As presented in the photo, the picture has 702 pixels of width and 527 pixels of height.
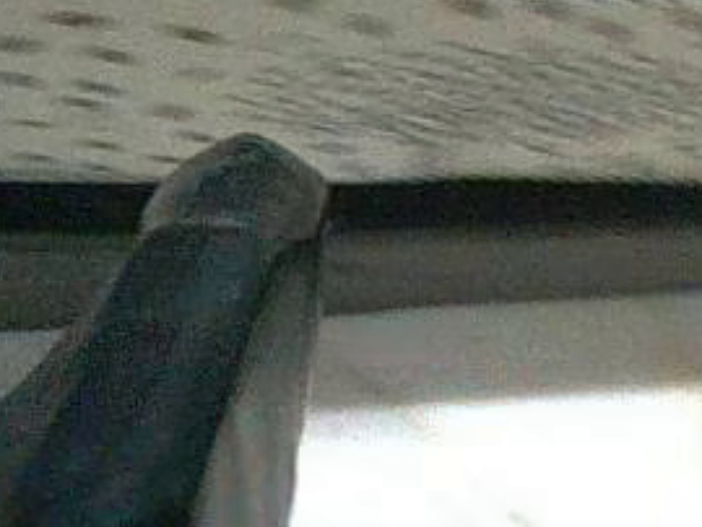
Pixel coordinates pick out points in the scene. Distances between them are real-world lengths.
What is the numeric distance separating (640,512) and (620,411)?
0.168ft

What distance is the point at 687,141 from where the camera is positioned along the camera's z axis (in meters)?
0.279

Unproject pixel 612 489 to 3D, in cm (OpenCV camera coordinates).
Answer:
(13.4, 11.5, 54.6)

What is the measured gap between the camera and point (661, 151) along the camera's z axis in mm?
288

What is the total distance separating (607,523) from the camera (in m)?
0.542

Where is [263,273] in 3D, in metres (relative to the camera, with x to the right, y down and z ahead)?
(-0.006, 0.001, 0.074)

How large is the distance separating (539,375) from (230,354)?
1.637 feet

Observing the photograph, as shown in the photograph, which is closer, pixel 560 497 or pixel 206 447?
pixel 206 447

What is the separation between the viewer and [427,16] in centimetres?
18.1

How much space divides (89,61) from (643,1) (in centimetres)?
10.1

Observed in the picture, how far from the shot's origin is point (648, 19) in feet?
0.613

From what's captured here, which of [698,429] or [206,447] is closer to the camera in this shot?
[206,447]

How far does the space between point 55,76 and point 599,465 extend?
0.413m

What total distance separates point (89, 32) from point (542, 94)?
99 millimetres

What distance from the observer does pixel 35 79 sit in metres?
0.205

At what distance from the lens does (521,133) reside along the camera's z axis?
263 millimetres

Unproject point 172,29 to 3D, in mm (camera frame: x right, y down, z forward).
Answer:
(-30, -40, 182)

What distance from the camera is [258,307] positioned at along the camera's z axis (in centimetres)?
7.1

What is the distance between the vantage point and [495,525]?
0.533 meters
